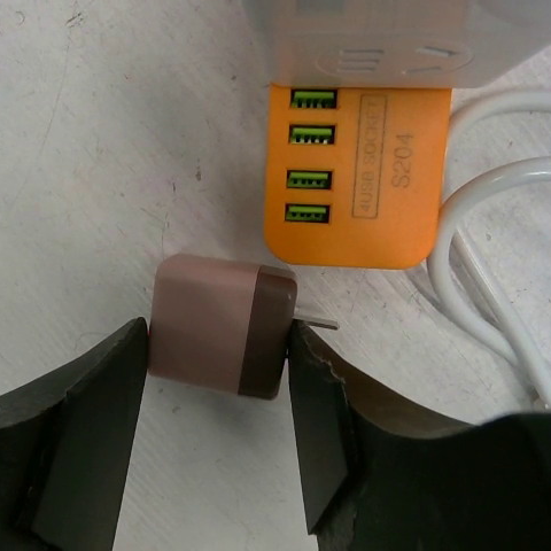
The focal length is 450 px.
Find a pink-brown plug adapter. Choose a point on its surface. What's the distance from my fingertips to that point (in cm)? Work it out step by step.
Where the fingertips would meet: at (217, 332), depth ~ 14.9 cm
Pink-brown plug adapter: at (219, 327), depth ~ 13.9 cm
Ahead = object depth - fingertip depth = 13.9 - 14.9 = -1.0 cm
Right of the fingertips ~ 0.1 cm
Down from the fingertips ~ -0.3 cm
Distance = sqrt(ahead**2 + right**2 + down**2) = sqrt((-1.0)**2 + 0.1**2 + (-0.3)**2) = 1.0 cm
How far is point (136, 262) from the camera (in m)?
0.166
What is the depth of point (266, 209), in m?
0.129
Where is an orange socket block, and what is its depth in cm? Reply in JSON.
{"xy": [351, 172], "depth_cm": 12.5}
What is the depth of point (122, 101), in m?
0.156
